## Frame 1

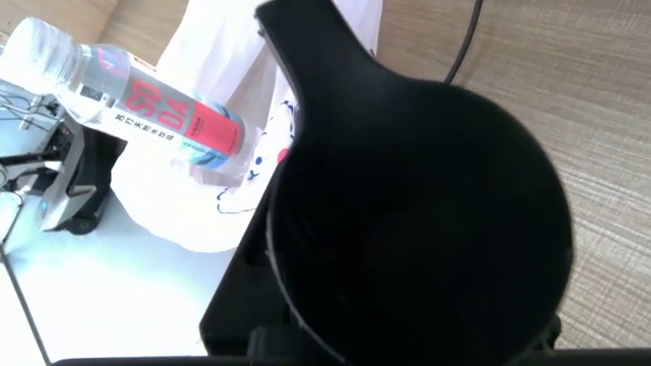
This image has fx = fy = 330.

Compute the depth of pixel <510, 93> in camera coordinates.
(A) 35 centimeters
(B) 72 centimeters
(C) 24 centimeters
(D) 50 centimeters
(C) 24 centimeters
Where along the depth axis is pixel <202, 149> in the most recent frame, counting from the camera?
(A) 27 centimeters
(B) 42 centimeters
(A) 27 centimeters
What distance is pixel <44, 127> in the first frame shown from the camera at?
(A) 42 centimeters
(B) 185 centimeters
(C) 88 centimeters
(B) 185 centimeters
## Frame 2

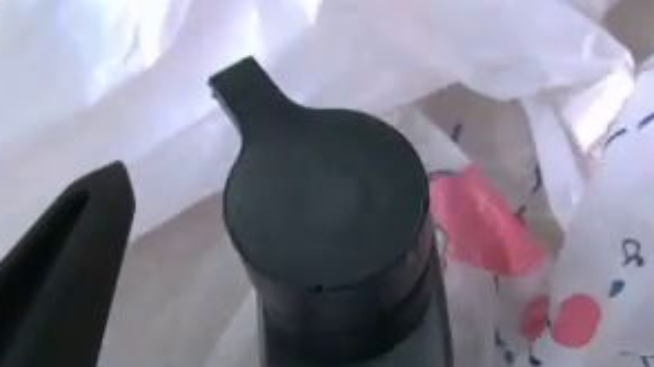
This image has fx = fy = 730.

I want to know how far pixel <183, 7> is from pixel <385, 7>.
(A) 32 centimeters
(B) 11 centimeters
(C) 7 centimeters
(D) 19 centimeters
(C) 7 centimeters
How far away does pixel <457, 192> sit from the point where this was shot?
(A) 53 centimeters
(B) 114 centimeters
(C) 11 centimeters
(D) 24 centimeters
(D) 24 centimeters
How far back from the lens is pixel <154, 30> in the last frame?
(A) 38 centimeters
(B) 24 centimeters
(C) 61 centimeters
(B) 24 centimeters
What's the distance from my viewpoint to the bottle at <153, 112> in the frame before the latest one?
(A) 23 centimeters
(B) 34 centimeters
(A) 23 centimeters
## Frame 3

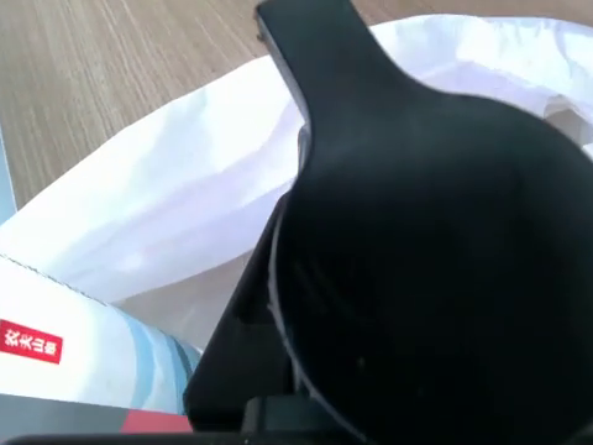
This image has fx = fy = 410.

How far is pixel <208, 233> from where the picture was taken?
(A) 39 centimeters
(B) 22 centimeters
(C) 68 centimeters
(B) 22 centimeters
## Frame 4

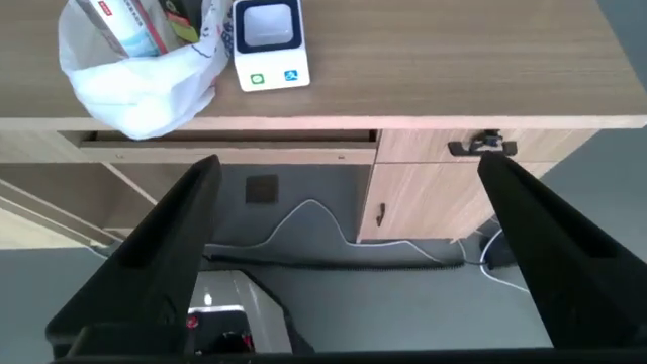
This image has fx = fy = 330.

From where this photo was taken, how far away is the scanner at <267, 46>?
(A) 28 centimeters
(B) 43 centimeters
(B) 43 centimeters
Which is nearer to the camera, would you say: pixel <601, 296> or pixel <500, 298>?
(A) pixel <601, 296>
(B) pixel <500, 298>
(A) pixel <601, 296>
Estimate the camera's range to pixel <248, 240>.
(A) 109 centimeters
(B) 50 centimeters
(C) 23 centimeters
(A) 109 centimeters
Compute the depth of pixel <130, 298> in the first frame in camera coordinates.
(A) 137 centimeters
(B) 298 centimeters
(A) 137 centimeters
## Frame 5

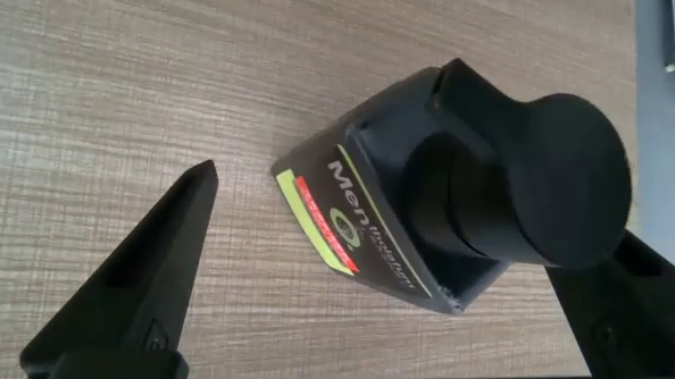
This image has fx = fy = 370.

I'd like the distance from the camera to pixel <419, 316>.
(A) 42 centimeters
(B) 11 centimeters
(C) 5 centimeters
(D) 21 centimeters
(D) 21 centimeters
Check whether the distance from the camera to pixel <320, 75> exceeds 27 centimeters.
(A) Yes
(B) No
(B) No
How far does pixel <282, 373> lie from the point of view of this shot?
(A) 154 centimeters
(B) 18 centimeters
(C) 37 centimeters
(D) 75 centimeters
(B) 18 centimeters
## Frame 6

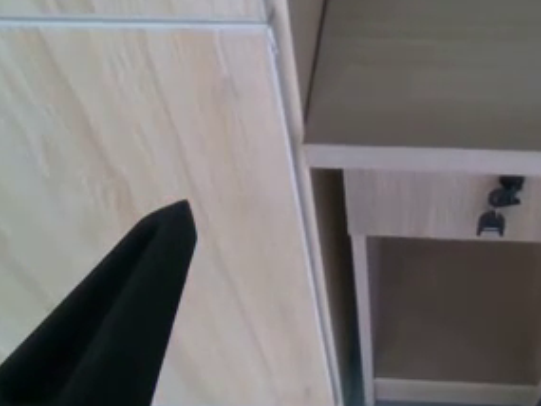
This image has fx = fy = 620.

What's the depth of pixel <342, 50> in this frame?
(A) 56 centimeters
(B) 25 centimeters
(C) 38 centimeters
(A) 56 centimeters
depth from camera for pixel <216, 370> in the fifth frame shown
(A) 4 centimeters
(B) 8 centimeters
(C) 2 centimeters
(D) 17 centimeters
(D) 17 centimeters
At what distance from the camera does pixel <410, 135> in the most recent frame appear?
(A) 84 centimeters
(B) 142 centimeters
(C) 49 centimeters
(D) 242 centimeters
(C) 49 centimeters
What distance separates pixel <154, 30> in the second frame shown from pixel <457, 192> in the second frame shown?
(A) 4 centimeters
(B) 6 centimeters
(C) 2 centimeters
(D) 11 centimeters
(D) 11 centimeters
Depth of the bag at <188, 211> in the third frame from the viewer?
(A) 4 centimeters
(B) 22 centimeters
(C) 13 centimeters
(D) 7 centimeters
(B) 22 centimeters
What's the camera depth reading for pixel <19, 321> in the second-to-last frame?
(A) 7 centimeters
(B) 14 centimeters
(B) 14 centimeters
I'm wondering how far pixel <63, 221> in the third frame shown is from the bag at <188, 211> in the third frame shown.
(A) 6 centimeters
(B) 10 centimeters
(A) 6 centimeters
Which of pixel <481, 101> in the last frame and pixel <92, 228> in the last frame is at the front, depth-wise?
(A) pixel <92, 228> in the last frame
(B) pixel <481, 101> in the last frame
(B) pixel <481, 101> in the last frame
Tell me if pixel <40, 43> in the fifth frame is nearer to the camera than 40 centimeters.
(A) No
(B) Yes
(B) Yes
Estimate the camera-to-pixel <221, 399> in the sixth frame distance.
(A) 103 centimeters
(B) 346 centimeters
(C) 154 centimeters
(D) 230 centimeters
(A) 103 centimeters
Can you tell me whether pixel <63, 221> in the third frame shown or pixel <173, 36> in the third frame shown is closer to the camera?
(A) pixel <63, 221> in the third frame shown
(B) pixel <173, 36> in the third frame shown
(A) pixel <63, 221> in the third frame shown
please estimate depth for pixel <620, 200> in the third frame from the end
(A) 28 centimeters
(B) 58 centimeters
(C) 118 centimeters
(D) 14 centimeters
(C) 118 centimeters
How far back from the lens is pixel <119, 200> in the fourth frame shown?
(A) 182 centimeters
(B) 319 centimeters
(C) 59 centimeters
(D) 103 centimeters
(D) 103 centimeters
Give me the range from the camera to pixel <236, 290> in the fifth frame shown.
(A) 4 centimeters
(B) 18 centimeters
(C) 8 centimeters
(B) 18 centimeters
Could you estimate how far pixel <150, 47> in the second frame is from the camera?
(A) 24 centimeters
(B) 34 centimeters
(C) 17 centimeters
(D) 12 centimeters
(A) 24 centimeters
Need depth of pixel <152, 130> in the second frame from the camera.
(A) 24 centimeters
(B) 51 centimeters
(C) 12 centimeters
(A) 24 centimeters
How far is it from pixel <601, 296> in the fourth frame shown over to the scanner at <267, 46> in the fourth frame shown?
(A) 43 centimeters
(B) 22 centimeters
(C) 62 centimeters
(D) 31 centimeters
(A) 43 centimeters
